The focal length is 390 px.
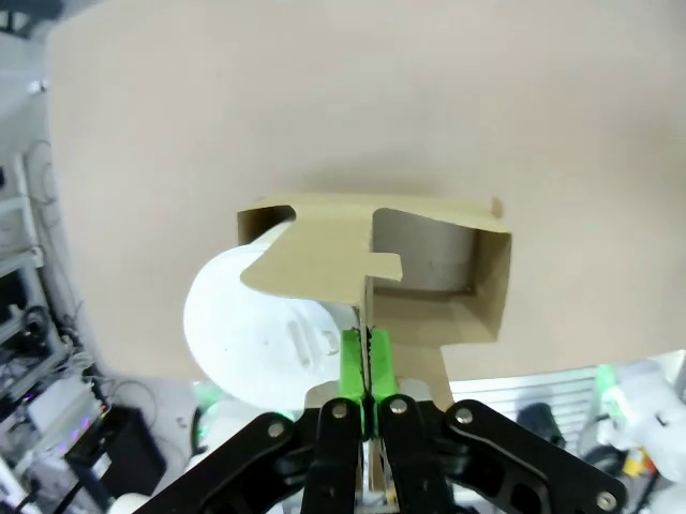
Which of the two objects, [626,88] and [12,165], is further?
[12,165]

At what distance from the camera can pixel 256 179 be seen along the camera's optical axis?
455mm

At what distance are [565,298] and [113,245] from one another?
64.0cm

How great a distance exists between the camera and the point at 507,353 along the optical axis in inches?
19.15

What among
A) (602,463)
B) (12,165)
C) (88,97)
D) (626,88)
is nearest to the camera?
(626,88)

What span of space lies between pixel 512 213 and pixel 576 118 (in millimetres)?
143

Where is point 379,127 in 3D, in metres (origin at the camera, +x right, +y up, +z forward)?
(0.042, 0.151, 0.418)

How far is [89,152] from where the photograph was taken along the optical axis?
46.9cm

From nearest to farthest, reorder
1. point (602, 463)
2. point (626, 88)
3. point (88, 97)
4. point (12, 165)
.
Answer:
1. point (626, 88)
2. point (88, 97)
3. point (602, 463)
4. point (12, 165)

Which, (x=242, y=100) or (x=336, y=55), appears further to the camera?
(x=242, y=100)

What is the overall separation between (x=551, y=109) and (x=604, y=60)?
0.105 metres

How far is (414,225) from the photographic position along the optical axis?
1.447ft

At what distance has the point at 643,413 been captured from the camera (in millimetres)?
513

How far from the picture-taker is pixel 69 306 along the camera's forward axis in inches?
66.65

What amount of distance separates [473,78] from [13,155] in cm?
218.9

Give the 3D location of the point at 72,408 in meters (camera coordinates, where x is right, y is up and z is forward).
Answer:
(-1.517, -0.819, 1.703)

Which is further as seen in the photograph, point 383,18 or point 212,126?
point 212,126

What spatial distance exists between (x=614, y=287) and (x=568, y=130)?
0.221 metres

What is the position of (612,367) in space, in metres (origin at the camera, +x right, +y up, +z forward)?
(0.519, -0.203, 0.605)

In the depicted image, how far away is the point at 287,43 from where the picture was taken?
15.66 inches

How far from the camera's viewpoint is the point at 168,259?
0.506 m

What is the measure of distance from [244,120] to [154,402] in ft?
6.090

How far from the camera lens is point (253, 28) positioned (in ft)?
1.297
